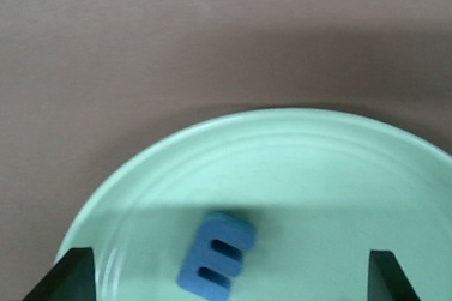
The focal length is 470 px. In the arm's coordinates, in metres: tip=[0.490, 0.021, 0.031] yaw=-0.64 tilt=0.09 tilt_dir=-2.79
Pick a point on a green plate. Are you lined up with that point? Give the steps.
Green plate: pixel (332, 185)
Spot straight below the gripper: (238, 239)
Error right in the picture ~ 0.039 m
Error up in the picture ~ 0.021 m
Picture right, in the arm's axes = (cos(yaw), sin(yaw)) = (cos(-0.64), sin(-0.64)) = (0.802, -0.597)
Picture up, in the arm's axes = (-sin(yaw), cos(yaw)) = (0.597, 0.802)
Move = error right * picture right + error up * picture up = 0.039 * (0.802, -0.597) + 0.021 * (0.597, 0.802) = (0.044, -0.006) m
New position = tip + move = (0.490, 0.021) + (0.044, -0.006) = (0.534, 0.015) m
Distance to move = sqrt(0.044**2 + (-0.006)**2) = 0.044 m
Lined up (within 0.02 m)? 0.044 >= 0.02, so no
